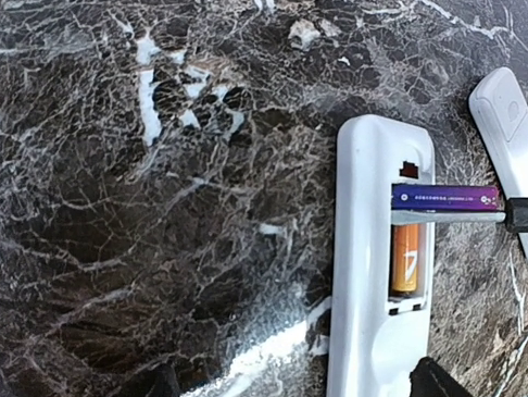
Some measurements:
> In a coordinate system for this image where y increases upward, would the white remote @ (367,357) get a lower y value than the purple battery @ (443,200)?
yes
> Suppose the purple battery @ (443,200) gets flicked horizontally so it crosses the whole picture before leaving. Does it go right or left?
left
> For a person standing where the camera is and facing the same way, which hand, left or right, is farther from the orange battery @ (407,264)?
left
